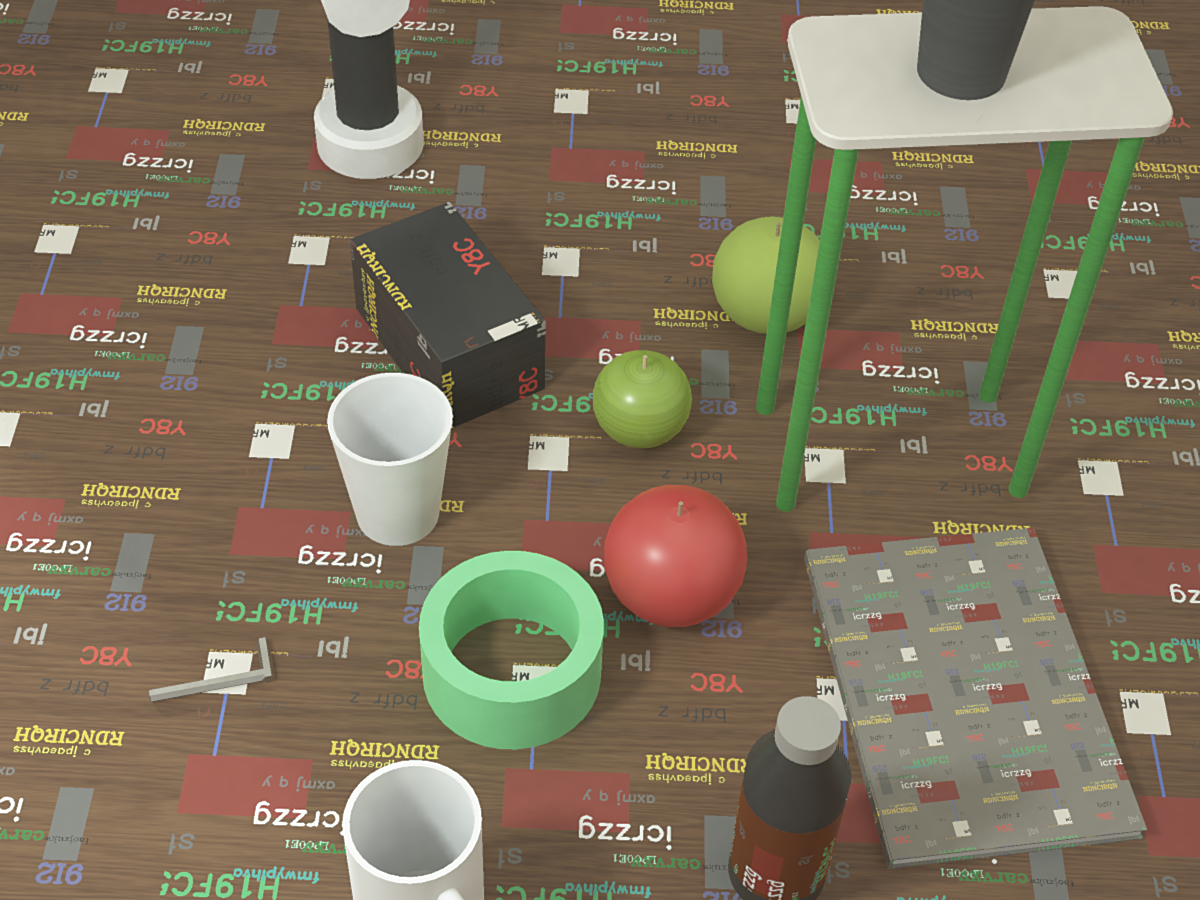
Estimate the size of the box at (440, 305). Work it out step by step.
Physical span ≈ 14.5 cm
Endpoints: (378, 228), (517, 400)
Span in the image = √((517 − 378)² + (400 − 228)²) = 221 px
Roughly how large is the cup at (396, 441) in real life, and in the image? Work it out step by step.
Physical span ≈ 10.2 cm
Endpoints: (375, 375), (426, 535)
Span in the image = √((426 − 375)² + (535 − 375)²) = 168 px
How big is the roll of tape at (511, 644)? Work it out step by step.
Physical span ≈ 11.2 cm
Endpoints: (511, 551), (511, 748)
Span in the image = 748 − 551 = 197 px
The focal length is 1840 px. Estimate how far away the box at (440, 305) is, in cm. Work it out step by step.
Distance = focal length × physical span ÷ span in the image = 1840 × 14.5 ÷ 221 = 120.7 cm
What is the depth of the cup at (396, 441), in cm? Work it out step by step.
Distance = focal length × physical span ÷ span in the image = 1840 × 10.2 ÷ 168 = 111.7 cm
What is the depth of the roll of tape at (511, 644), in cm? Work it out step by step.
Distance = focal length × physical span ÷ span in the image = 1840 × 11.2 ÷ 197 = 104.6 cm
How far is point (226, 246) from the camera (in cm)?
128.1
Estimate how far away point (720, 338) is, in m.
1.24
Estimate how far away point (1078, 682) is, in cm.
105.5
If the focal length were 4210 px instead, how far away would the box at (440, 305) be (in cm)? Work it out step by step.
Distance = focal length × physical span ÷ span in the image = 4210 × 14.5 ÷ 221 = 276.2 cm
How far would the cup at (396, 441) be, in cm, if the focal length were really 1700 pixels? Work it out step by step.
Distance = focal length × physical span ÷ span in the image = 1700 × 10.2 ÷ 168 = 103.2 cm
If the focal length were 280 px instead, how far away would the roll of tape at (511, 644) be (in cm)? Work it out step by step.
Distance = focal length × physical span ÷ span in the image = 280 × 11.2 ÷ 197 = 15.9 cm
